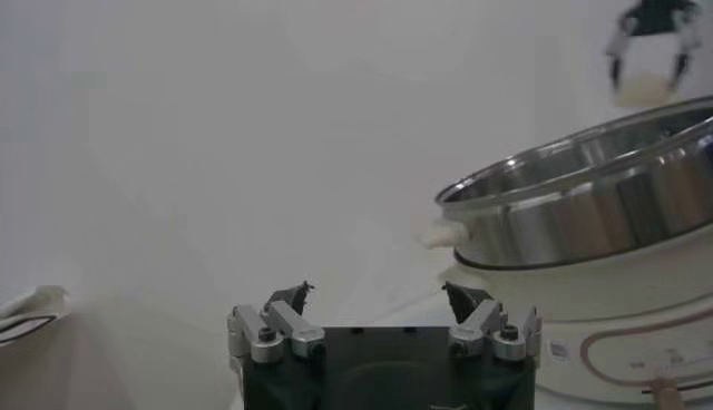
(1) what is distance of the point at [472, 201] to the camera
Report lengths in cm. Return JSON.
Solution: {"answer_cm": 35.1}
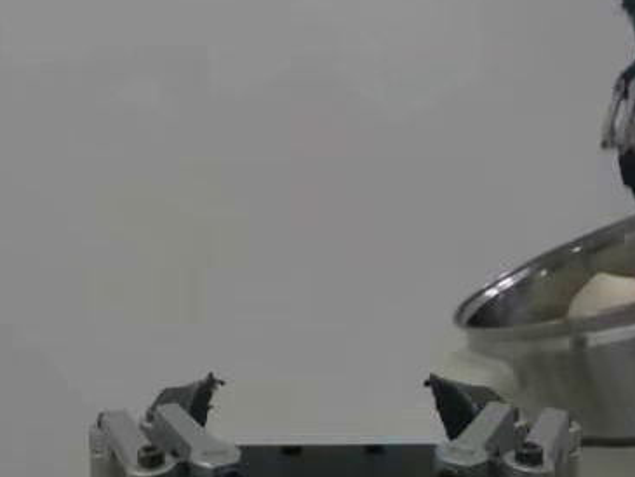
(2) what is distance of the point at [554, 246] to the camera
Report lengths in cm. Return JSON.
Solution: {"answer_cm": 73.1}
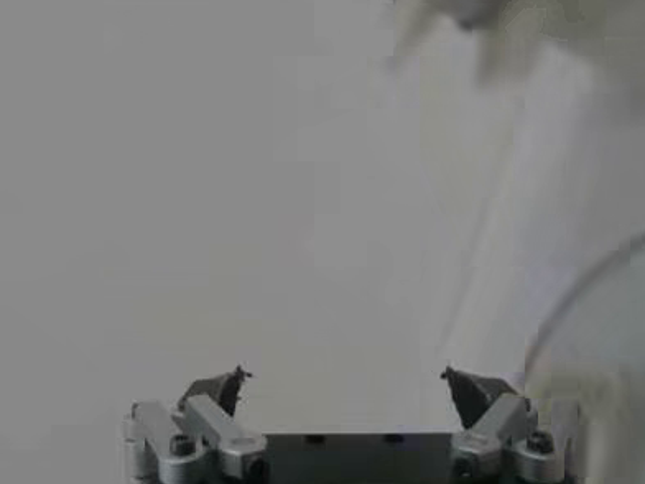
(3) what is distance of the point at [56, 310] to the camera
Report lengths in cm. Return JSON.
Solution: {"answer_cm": 58.8}
